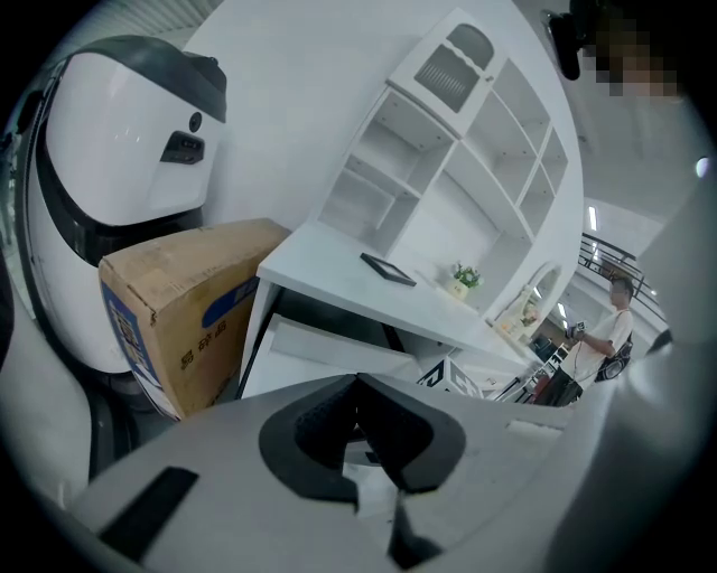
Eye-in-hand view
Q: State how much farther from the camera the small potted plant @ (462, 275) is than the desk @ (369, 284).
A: Approximately 47.6 centimeters
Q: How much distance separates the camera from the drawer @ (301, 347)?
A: Approximately 30.7 centimeters
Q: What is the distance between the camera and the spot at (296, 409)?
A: Approximately 6.1 centimeters
